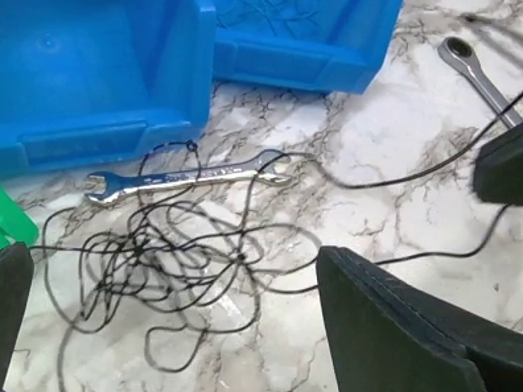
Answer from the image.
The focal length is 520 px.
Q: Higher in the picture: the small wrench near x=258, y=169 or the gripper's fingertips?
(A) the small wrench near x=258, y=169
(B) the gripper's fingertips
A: (A) the small wrench near x=258, y=169
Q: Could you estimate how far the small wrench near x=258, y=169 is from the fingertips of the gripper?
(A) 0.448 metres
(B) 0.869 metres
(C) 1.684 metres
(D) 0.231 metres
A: (D) 0.231 metres
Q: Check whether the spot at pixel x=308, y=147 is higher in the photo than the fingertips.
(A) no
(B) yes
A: (B) yes
